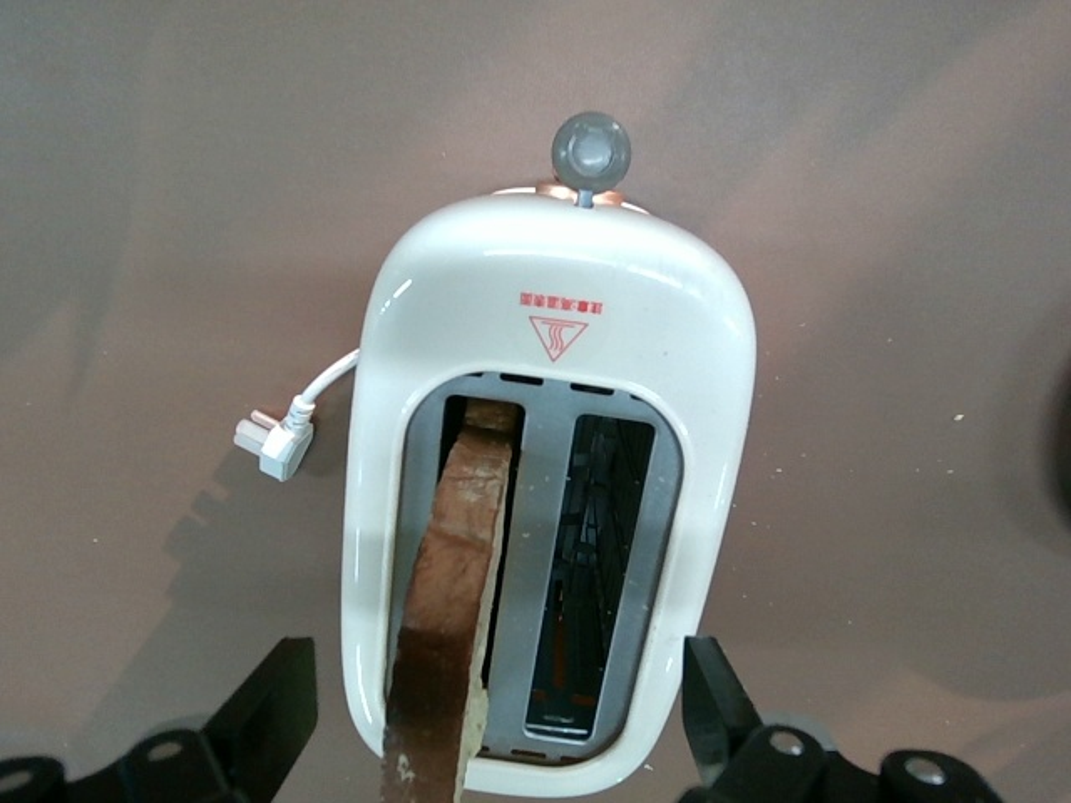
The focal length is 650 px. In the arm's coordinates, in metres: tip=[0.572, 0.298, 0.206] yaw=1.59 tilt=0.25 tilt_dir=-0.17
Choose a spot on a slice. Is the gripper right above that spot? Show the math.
Slice: at (437, 701)
Going straight down, the gripper lands at: (518, 534)
Offset right in the image ≈ -0.013 m
Offset up in the image ≈ 0.000 m
Image right, in the arm's axes = (cos(yaw), sin(yaw)) = (cos(1.59), sin(1.59)) = (-0.019, 1.000)
Image up, in the arm's axes = (-sin(yaw), cos(yaw)) = (-1.000, -0.019)
Move = offset right · image right + offset up · image up = -0.013 · (-0.019, 1.000) + 0.000 · (-1.000, -0.019) = (0.000, -0.013) m
Goal = tip + move = (0.572, 0.298) + (0.000, -0.013) = (0.572, 0.285) m
Distance to move = √(0.000² + (-0.013)²) = 0.013 m
Lined up (within 0.02 m)? 0.013 < 0.02, so yes
